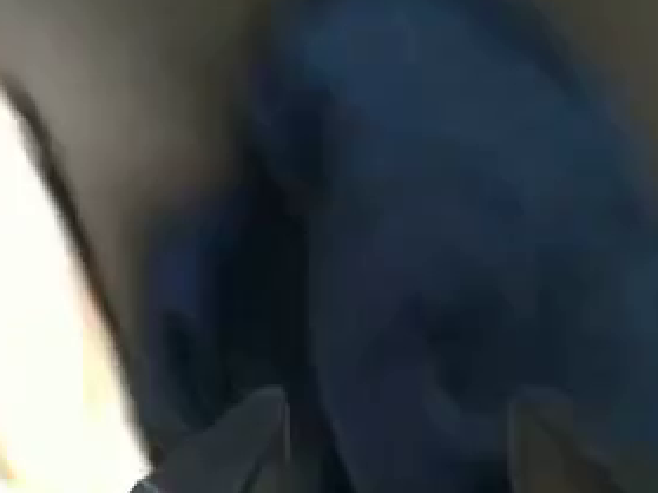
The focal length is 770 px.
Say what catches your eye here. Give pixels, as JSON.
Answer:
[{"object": "navy towel", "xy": [416, 324]}]

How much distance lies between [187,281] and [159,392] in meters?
0.04

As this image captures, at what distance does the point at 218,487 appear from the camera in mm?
73

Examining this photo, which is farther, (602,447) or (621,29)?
(621,29)

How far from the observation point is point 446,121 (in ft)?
0.72

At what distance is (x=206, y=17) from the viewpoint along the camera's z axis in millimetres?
235

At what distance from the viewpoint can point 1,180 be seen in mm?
230

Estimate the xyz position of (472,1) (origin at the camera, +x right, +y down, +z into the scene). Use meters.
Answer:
(0.045, -0.076, 0.243)

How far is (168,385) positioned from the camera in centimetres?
23.6

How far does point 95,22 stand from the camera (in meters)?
0.23

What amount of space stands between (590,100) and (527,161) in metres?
0.04

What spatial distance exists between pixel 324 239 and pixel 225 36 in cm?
7.1

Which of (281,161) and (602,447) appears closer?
(602,447)

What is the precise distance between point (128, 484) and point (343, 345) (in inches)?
3.50

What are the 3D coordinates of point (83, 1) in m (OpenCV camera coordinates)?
(-0.072, -0.072, 0.232)

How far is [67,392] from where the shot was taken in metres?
0.23

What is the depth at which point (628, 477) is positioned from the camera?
0.07m
